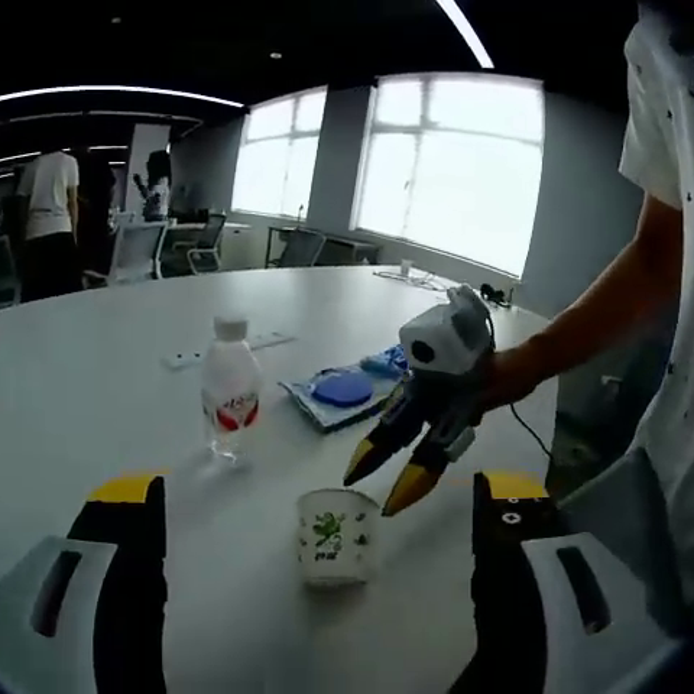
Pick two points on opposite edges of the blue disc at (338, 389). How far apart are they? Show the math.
Actual size: about 9.8 cm
Edges: (314, 389), (372, 389)
Size in the image = 372 - 314 = 58 px
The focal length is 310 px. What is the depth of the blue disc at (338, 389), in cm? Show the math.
Depth = focal length * actual size / size in the image = 310 * 9.8 / 58 = 52.4 cm
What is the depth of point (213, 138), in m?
4.316
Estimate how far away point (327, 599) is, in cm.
19.5
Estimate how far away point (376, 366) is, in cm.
56.9
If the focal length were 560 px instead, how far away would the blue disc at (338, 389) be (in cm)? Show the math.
Depth = focal length * actual size / size in the image = 560 * 9.8 / 58 = 94.6 cm
